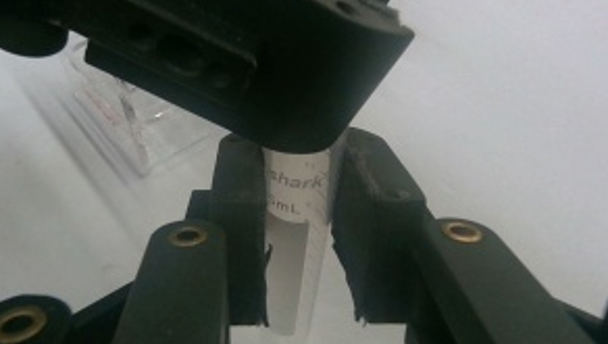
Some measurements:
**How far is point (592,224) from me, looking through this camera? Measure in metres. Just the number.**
0.213

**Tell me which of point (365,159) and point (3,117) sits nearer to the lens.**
point (365,159)

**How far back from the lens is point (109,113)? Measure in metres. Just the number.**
0.232

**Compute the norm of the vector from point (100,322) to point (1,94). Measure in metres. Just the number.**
0.230

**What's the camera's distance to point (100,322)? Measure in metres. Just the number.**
0.064

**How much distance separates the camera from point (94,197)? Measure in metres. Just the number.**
0.199

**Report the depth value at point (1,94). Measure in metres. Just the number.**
0.236

